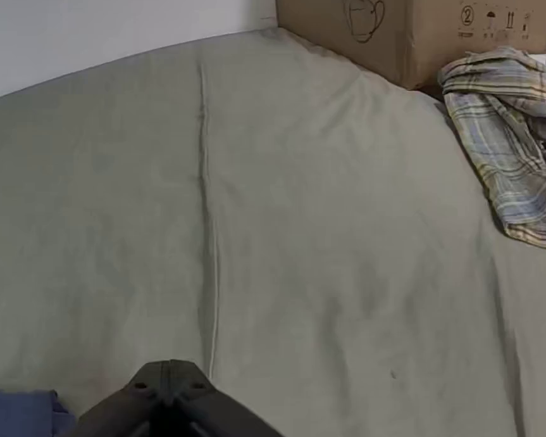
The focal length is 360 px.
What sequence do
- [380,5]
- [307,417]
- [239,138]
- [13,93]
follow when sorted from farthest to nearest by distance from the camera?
[13,93] > [380,5] > [239,138] > [307,417]

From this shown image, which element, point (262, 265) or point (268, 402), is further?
point (262, 265)

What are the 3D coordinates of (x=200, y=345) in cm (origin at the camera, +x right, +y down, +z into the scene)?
(-5.0, 9.4, 25.3)

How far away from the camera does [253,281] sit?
0.300m

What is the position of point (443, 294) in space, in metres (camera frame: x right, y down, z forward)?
(0.149, 0.062, 0.290)

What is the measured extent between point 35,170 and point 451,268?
21.47 inches

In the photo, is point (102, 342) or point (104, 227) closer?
point (102, 342)

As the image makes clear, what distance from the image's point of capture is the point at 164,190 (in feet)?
1.304

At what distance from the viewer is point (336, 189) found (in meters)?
0.396

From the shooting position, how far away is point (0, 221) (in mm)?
360

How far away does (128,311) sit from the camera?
0.272m

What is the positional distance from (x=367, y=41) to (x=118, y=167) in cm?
56.1

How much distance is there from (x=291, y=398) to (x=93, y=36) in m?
1.008

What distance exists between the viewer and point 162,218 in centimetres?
36.1

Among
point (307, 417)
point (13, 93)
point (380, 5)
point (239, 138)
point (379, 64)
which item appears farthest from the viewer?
point (13, 93)

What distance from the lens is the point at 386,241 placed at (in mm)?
337

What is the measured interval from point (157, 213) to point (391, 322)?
252 mm

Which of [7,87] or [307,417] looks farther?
[7,87]

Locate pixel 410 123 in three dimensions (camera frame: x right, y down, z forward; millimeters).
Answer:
(211, -136, 512)

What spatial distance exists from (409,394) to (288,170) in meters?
0.275

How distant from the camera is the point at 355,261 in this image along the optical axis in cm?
31.9

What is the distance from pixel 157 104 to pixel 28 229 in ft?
1.105

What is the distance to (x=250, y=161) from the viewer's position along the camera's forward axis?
1.440ft
